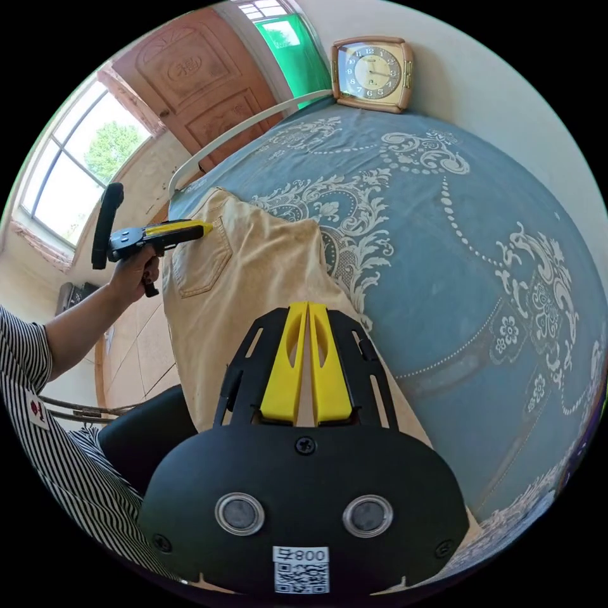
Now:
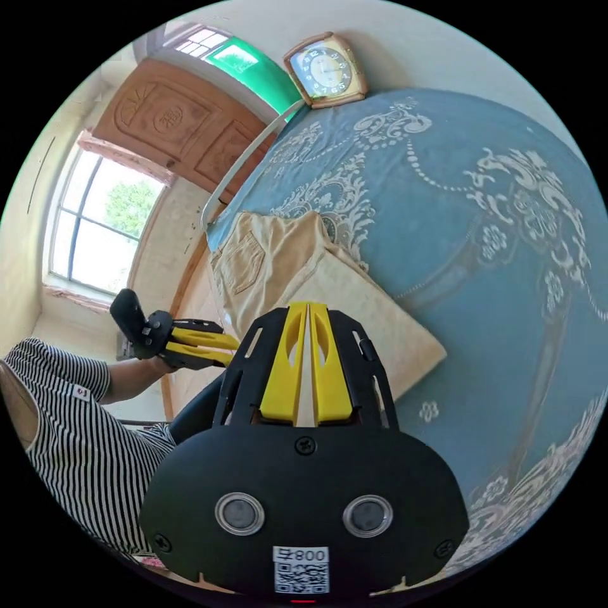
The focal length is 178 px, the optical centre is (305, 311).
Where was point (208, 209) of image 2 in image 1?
[182, 171]
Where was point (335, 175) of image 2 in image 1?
[348, 182]
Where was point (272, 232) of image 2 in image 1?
[251, 230]
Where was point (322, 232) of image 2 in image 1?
[319, 255]
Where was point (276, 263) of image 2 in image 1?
[245, 274]
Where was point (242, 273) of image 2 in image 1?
[197, 271]
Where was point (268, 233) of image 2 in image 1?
[245, 229]
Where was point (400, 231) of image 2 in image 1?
[420, 290]
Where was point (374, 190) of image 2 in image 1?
[396, 222]
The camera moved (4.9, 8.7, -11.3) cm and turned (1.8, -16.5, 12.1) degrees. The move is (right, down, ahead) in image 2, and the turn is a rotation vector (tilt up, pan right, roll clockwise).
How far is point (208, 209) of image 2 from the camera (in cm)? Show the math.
Match in image 1: (182, 171)
Lens distortion: too large to triangulate
Estimated depth ≈ 90.5 cm
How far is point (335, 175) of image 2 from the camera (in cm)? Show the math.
Match in image 1: (348, 182)
Lens distortion: too large to triangulate
Estimated depth ≈ 45.6 cm
